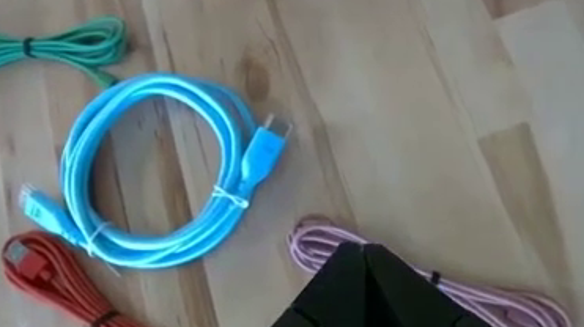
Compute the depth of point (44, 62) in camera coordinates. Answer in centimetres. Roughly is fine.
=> 40
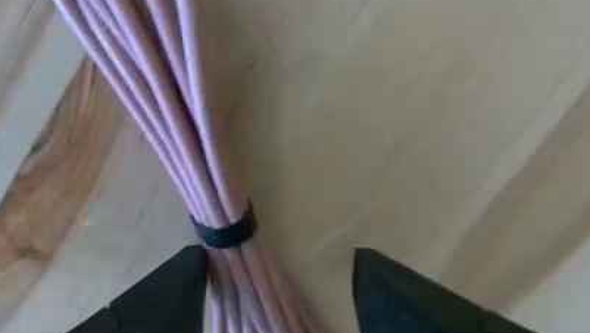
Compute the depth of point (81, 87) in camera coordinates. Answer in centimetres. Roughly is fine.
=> 9
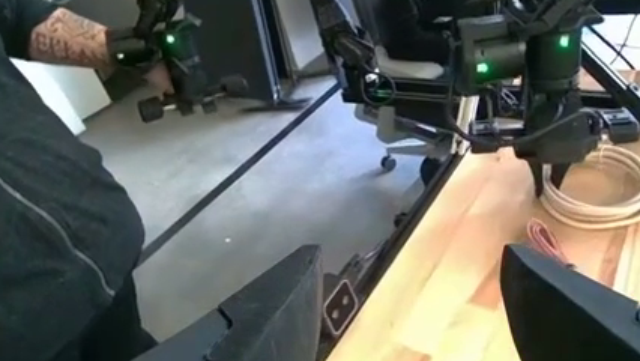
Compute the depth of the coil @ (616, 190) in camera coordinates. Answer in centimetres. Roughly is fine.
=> 55
